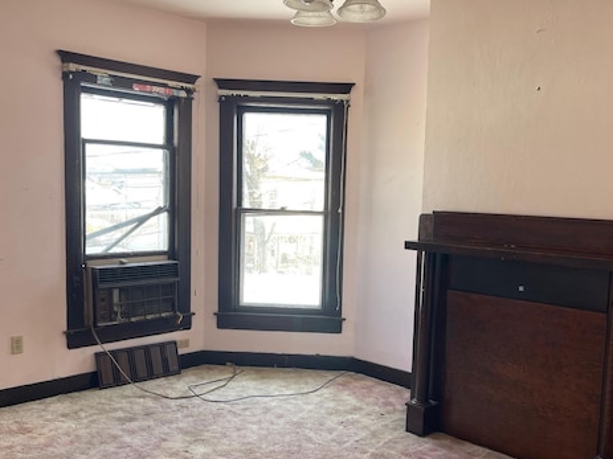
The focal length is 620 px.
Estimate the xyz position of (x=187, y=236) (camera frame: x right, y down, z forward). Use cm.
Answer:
(-88, 5, 457)

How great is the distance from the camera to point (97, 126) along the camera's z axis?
163 inches

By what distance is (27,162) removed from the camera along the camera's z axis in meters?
3.78

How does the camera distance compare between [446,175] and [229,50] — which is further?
[229,50]

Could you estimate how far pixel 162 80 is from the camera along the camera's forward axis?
435 cm

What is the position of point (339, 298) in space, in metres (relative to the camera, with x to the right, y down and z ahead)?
(0.25, 0.52, 4.62)

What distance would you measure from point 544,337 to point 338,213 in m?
1.93

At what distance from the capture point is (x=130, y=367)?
424cm

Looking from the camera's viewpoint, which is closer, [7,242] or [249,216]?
[7,242]

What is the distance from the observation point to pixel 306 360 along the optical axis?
15.3 ft

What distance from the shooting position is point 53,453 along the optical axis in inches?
121

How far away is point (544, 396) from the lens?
3.06 m

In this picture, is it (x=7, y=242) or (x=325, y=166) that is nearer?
(x=7, y=242)

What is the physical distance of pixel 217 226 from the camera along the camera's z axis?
15.3ft

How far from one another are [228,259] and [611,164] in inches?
107

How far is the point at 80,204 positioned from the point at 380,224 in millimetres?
2067

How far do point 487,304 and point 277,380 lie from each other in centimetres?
173

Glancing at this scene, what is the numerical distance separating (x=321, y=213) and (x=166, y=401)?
1743mm

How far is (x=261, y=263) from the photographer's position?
4706mm

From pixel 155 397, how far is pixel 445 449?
1.86 m

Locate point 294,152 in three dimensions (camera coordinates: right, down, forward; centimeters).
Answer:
(-9, -57, 465)
